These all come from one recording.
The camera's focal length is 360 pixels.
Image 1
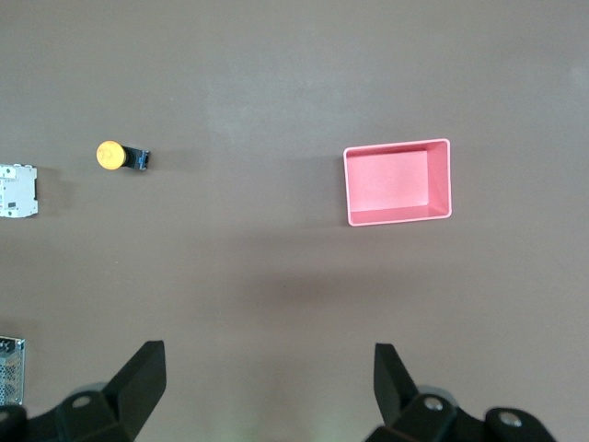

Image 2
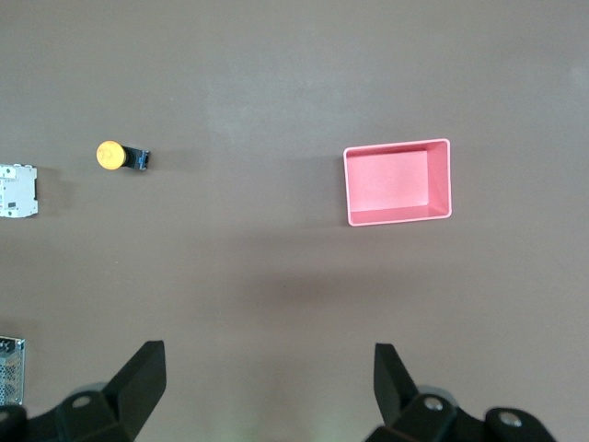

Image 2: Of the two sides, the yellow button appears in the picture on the left.
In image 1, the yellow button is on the left.
